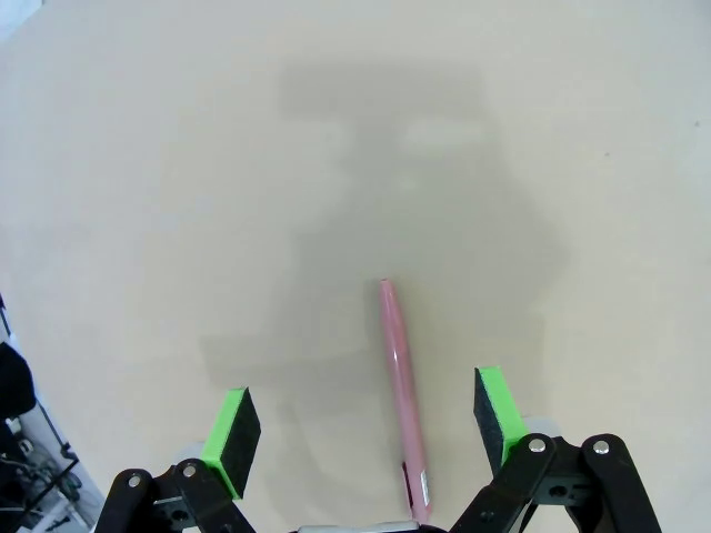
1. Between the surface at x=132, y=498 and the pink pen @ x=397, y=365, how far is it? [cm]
11.7
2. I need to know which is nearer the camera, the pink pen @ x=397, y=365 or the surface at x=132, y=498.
surface at x=132, y=498
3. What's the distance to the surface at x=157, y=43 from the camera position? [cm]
14.4
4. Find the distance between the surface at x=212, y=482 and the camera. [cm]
8.7
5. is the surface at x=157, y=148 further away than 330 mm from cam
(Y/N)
N
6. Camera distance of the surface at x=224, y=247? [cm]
16.7
